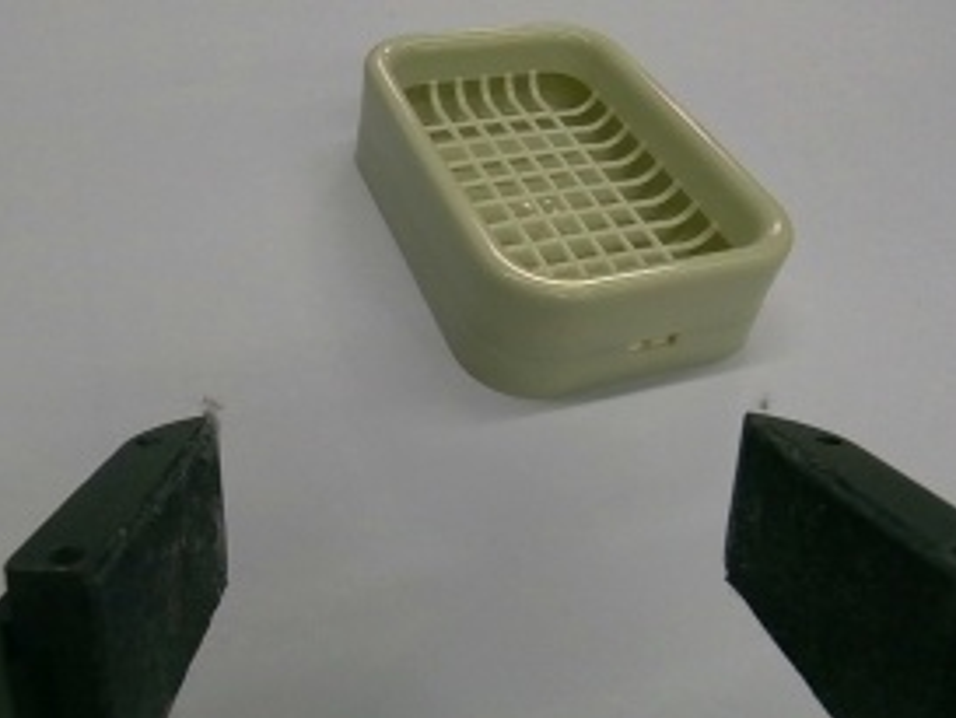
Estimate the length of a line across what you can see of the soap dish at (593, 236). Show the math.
True span ~ 9.0 cm
Edges: (415, 270), (696, 126)
Span in pixels = sqrt((696 - 415)**2 + (270 - 126)**2) = 316 px
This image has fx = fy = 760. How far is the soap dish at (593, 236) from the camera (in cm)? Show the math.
Depth = focal length * true span / span in pixels = 760 * 9.0 / 316 = 21.6 cm
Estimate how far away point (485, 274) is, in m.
0.171
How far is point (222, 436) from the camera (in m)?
0.173
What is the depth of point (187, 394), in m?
0.182
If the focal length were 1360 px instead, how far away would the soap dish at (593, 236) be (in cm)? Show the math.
Depth = focal length * true span / span in pixels = 1360 * 9.0 / 316 = 38.7 cm
